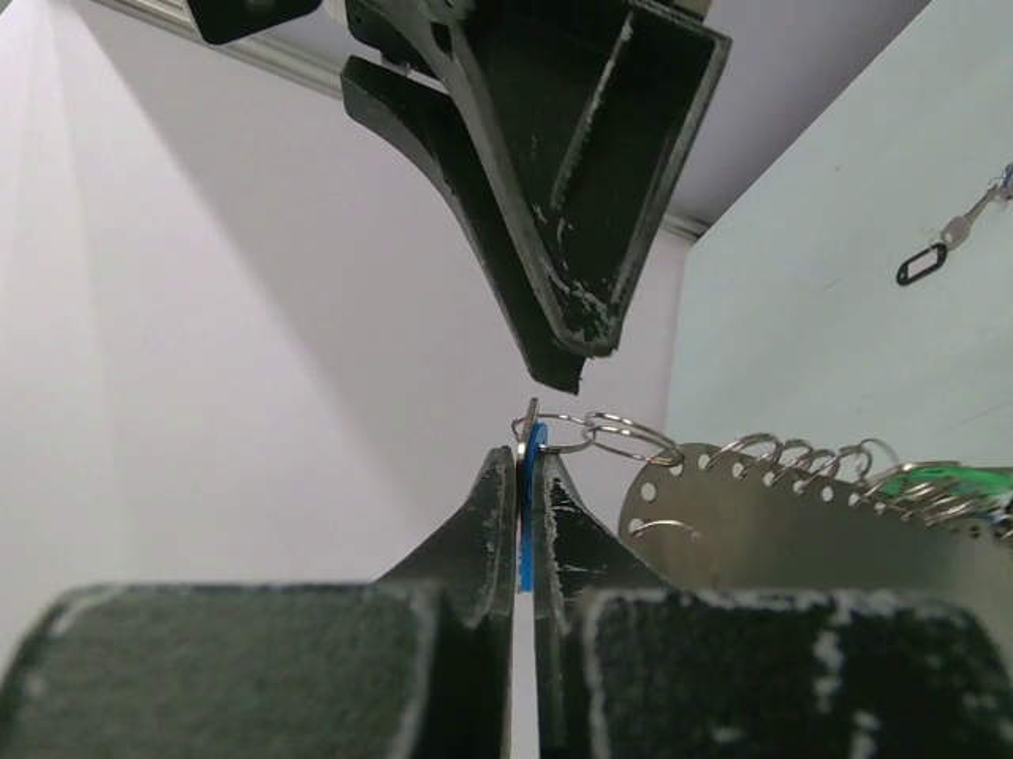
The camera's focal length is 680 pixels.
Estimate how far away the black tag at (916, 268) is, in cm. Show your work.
Actual size ≈ 4.2 cm
Opposite edges: (896, 280), (946, 251)
Size in the image = √((946 − 896)² + (280 − 251)²) = 58 px
Depth = focal length × actual size / size in the image = 680 × 4.2 / 58 = 49.2 cm
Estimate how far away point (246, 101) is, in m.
0.861
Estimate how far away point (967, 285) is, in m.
0.477
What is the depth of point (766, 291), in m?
0.746
